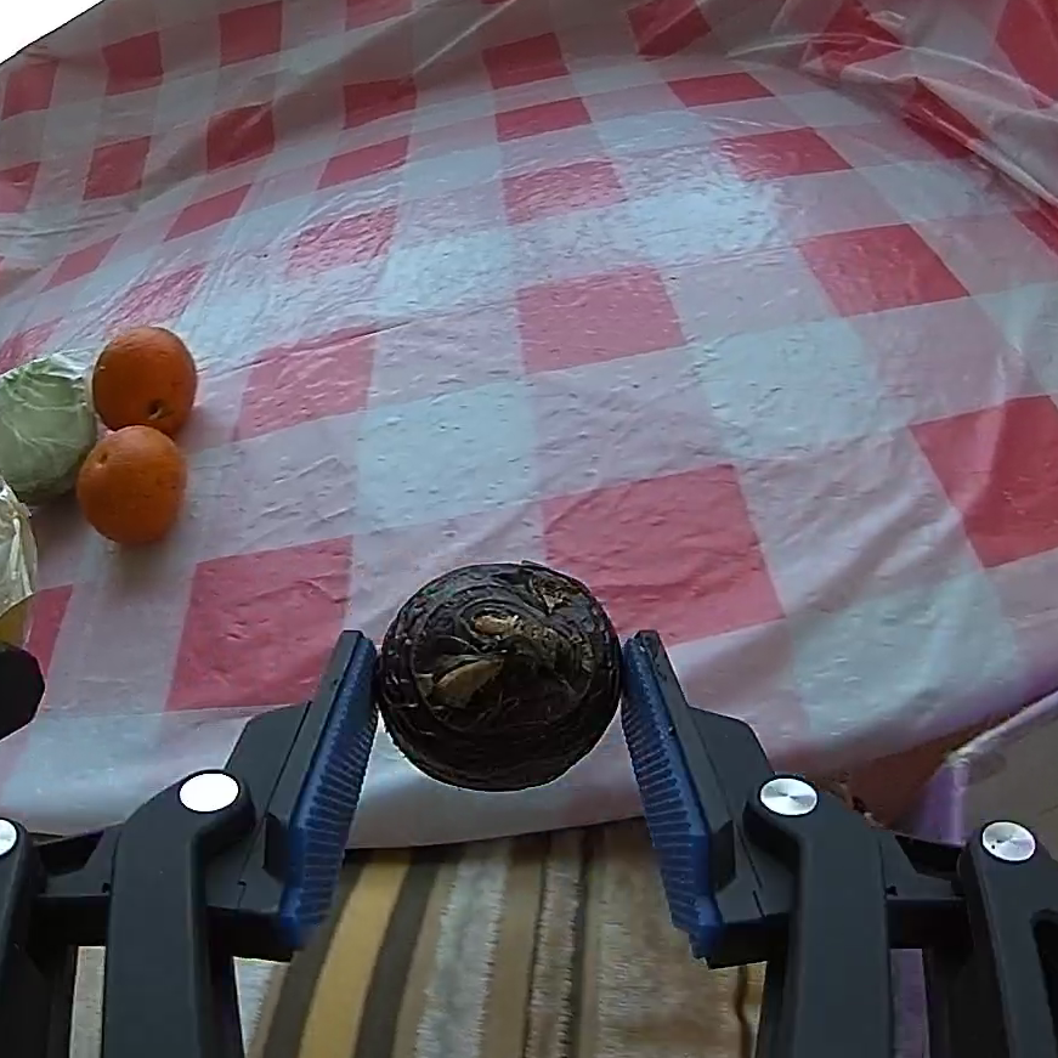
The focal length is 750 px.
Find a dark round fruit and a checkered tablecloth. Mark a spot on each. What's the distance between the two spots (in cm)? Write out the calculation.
Dark round fruit: at (502, 690), depth ≈ 10.9 cm
Checkered tablecloth: at (615, 296), depth ≈ 27.5 cm
Difference in the image plane ≈ 10.7 cm
Depth difference = 27.5 - 10.9 = 16.6 cm
Straight-line distance = sqrt(difference in the image plane^2 + depth difference^2) = sqrt(10.7^2 + 16.6^2) = 19.7 cm
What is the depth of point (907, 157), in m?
0.31
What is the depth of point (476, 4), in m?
0.50
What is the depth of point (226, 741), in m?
0.18
